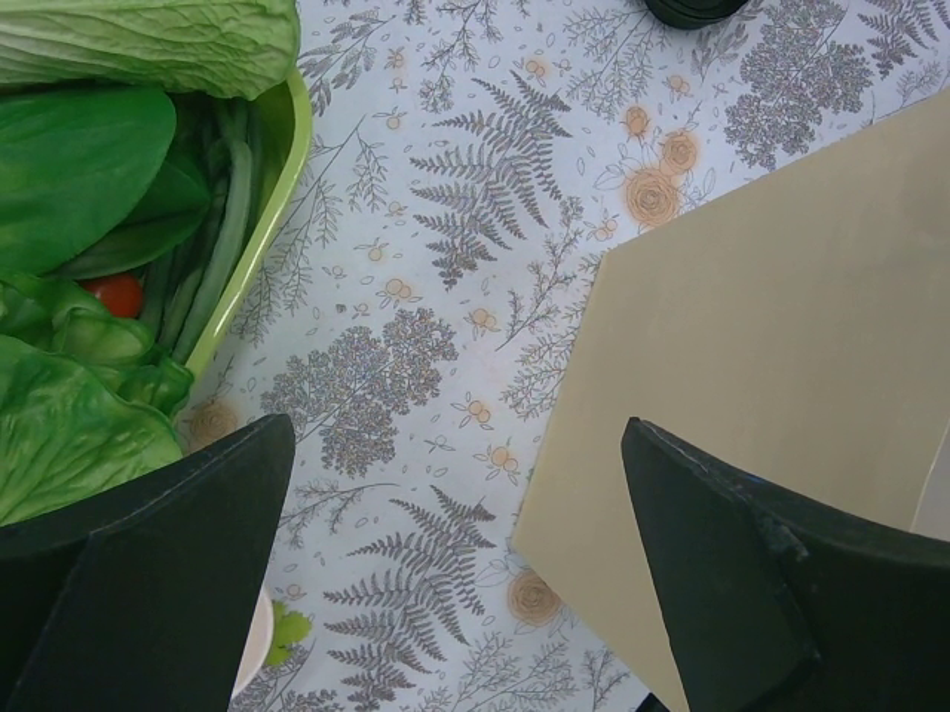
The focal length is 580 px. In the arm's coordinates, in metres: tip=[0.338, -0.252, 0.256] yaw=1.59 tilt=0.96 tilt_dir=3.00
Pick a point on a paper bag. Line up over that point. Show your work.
Paper bag: at (774, 325)
Where the gripper would land: (386, 411)
Offset right in the picture ≈ 0.123 m
Offset up in the picture ≈ 0.035 m
Picture right, in the arm's axes = (cos(yaw), sin(yaw)) = (cos(1.59), sin(1.59)) = (-0.019, 1.000)
Picture up, in the arm's axes = (-sin(yaw), cos(yaw)) = (-1.000, -0.019)
Move = offset right × picture right + offset up × picture up = 0.123 × (-0.019, 1.000) + 0.035 × (-1.000, -0.019) = (-0.037, 0.122) m
New position = tip + move = (0.338, -0.252) + (-0.037, 0.122) = (0.301, -0.130) m
Length of the move = √((-0.037)² + 0.122²) = 0.127 m
Lined up before the move (within 0.02 m)? 0.127 ≥ 0.02, so no
